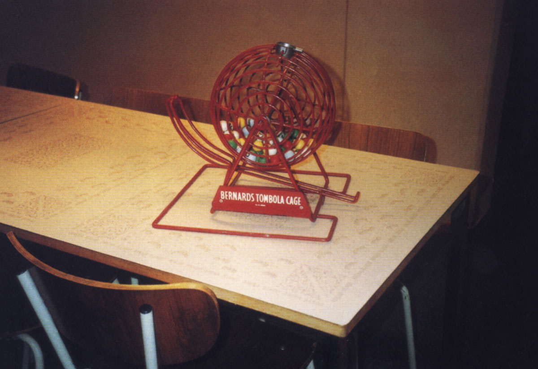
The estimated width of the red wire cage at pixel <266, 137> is 0.44 meters.
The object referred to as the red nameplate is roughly 0.22 meters long.
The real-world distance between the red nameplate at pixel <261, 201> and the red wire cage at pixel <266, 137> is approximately 0.15 meters.
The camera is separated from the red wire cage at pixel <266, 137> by 1.67 meters.
